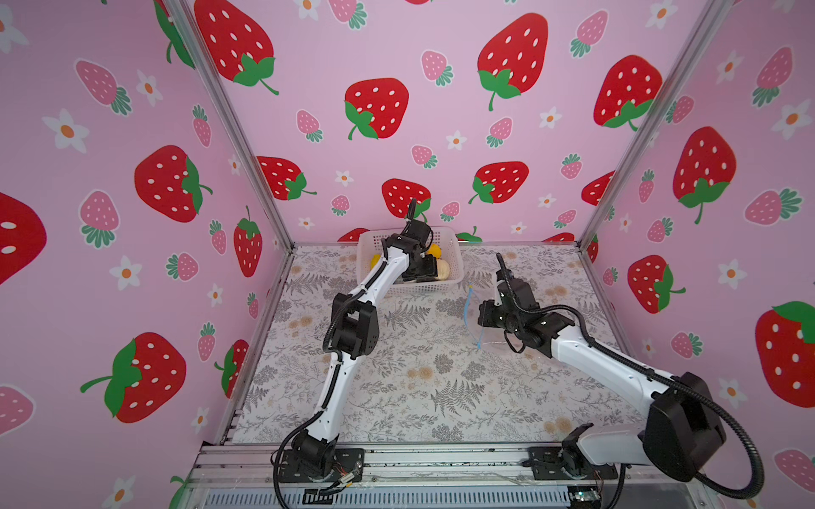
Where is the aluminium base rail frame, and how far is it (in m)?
(225, 476), 0.744 m
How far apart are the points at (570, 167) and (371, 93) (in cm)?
67.4
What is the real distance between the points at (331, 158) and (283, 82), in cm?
23.6
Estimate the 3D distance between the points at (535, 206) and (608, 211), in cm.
25.3
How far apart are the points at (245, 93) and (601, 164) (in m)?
1.09
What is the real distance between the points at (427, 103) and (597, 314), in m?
0.86
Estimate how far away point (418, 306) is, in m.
1.06
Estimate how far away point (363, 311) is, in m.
0.63
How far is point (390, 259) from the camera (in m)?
0.73
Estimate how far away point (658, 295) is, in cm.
88.7
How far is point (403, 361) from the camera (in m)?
0.94
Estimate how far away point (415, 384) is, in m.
0.89
